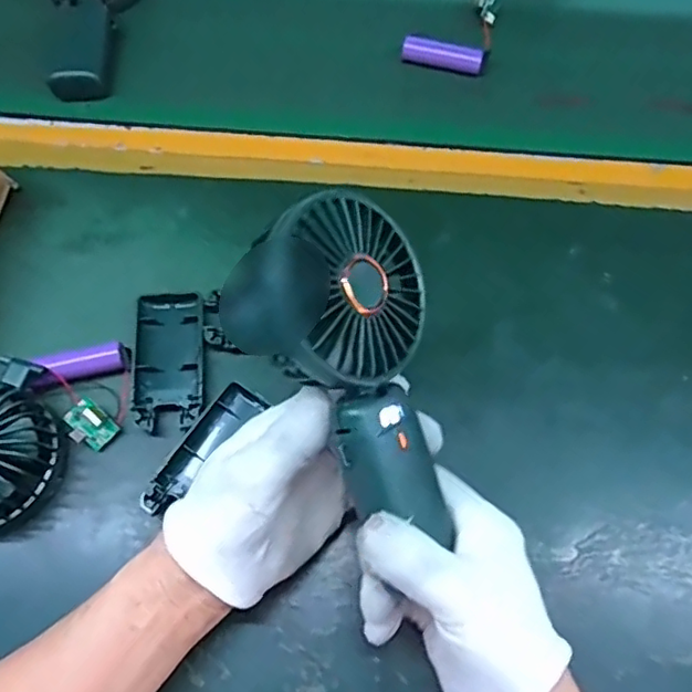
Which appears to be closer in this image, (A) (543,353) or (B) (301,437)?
(B) (301,437)

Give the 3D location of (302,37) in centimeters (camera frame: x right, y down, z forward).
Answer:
(-3.7, -26.4, 54.7)

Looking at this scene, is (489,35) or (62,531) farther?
(489,35)

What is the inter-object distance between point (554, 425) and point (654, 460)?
6.4cm

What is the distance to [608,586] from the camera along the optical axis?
37.4 cm

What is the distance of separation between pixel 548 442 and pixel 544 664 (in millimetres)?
159

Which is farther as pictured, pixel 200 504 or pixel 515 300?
pixel 515 300

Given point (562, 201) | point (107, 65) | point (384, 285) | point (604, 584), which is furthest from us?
point (107, 65)

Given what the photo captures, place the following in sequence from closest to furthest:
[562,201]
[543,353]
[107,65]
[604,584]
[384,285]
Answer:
[384,285], [604,584], [543,353], [562,201], [107,65]

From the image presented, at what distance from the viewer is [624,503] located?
392 mm

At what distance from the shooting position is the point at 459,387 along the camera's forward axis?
423 mm

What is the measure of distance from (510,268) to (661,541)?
0.659 feet

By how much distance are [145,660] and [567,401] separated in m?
0.289

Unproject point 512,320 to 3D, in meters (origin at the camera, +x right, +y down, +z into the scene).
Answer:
(0.115, -0.018, 0.442)

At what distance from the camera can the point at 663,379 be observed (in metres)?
0.422

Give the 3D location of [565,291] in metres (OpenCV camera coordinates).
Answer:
(0.154, -0.038, 0.450)

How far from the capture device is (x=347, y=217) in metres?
0.290

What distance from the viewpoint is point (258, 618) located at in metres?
0.370

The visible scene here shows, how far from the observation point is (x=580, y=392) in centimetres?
42.0

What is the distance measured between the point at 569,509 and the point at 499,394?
8.3cm

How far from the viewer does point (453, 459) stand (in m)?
0.405

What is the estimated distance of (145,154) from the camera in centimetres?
49.1

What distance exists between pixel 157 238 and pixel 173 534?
0.774ft
